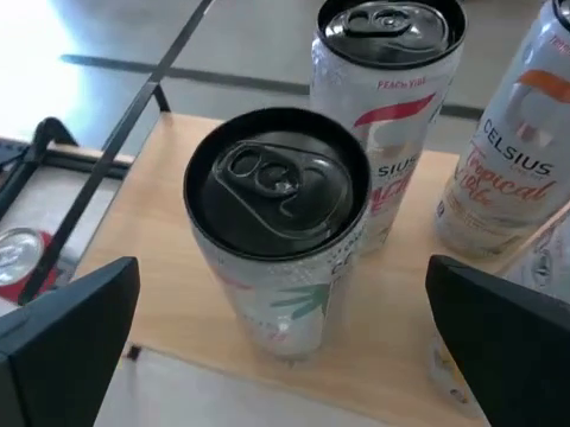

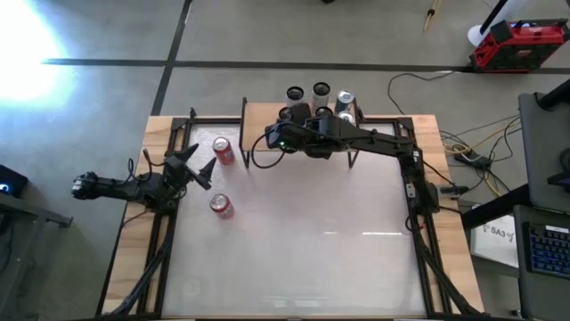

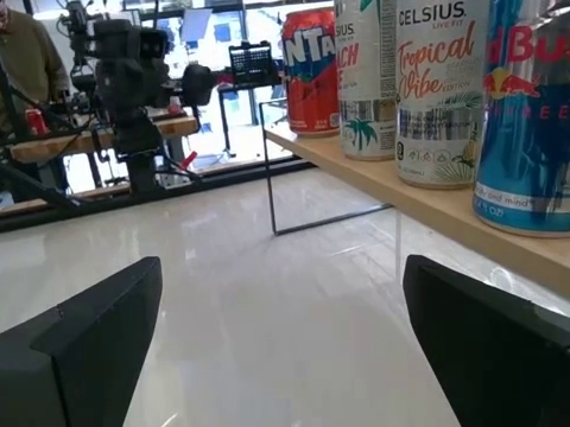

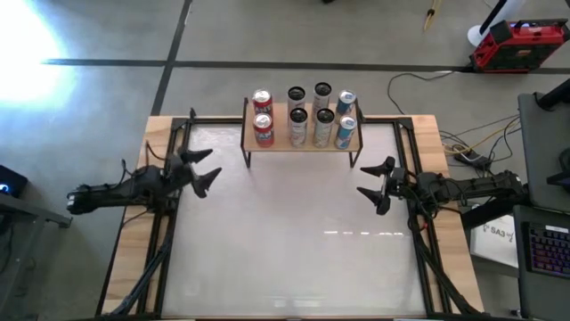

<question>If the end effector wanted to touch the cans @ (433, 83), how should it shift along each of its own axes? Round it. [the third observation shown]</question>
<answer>0.09 metres right / 0.05 metres up / 0.14 metres forward</answer>
